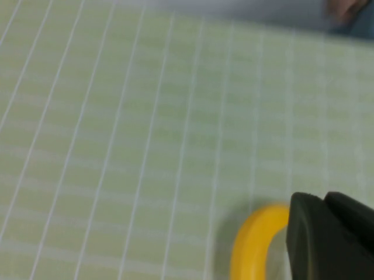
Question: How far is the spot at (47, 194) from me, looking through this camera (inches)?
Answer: Looks like 17.5 inches.

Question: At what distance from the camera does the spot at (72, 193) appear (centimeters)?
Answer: 44.6 centimeters from the camera.

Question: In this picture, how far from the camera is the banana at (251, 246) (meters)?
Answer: Depth: 0.388 meters.

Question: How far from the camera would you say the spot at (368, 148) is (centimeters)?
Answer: 49.7 centimeters or so.

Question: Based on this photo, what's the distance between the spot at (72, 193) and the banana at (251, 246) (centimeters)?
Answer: Roughly 22.6 centimeters.

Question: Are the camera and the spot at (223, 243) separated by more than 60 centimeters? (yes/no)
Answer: No

